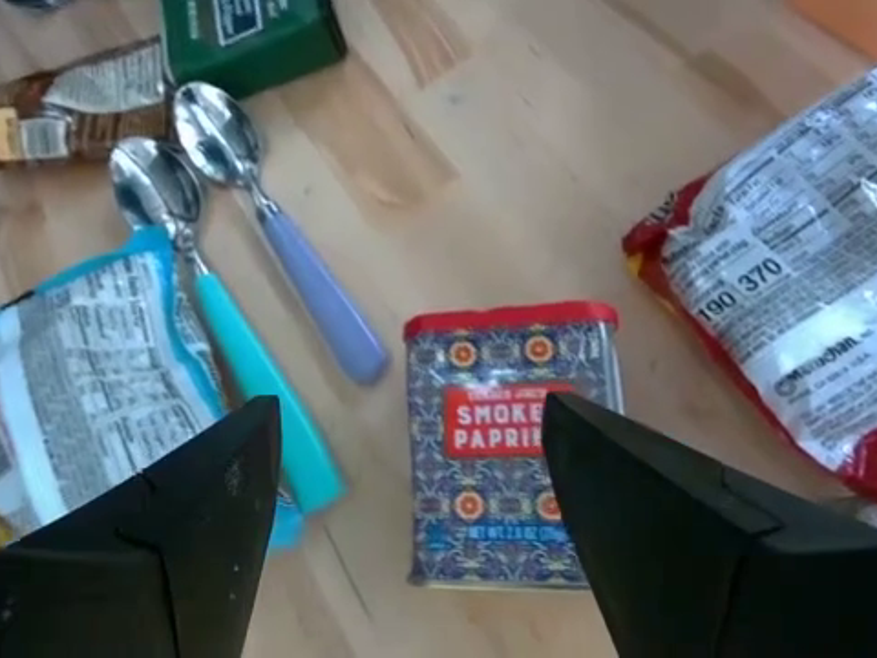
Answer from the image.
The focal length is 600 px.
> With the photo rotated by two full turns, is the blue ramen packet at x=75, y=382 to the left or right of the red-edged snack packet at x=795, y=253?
Left
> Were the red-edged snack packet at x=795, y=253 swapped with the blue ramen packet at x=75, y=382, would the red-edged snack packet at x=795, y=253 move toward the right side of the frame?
No
